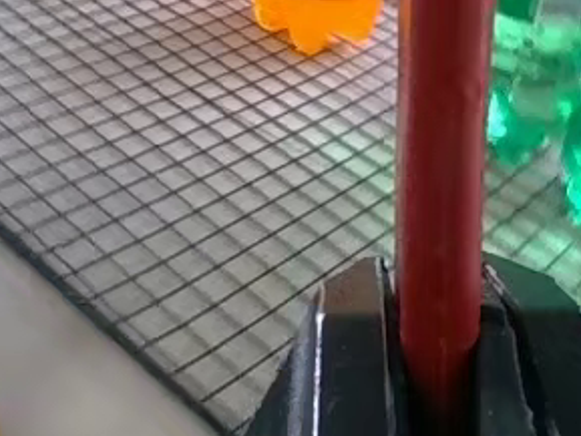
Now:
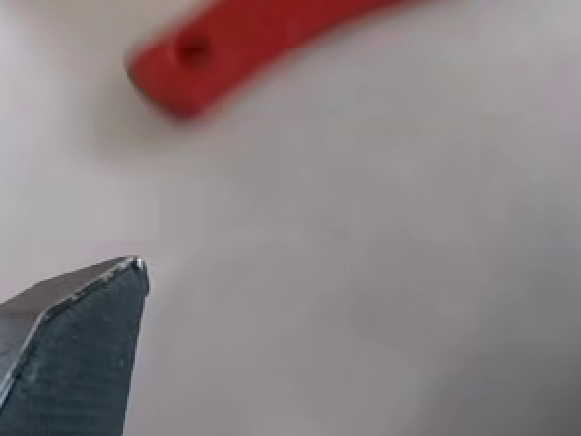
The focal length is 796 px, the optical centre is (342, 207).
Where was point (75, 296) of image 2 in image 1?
on the gripper
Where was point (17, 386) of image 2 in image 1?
on the gripper
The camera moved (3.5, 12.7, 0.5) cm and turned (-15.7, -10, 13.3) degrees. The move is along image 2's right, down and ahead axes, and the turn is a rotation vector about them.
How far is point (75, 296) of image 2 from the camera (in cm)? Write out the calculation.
Match in image 1: it moves with the camera, so can't triangulate
Depth ~ 8.3 cm
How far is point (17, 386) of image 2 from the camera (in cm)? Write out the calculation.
Match in image 1: it moves with the camera, so can't triangulate
Depth ~ 6.7 cm
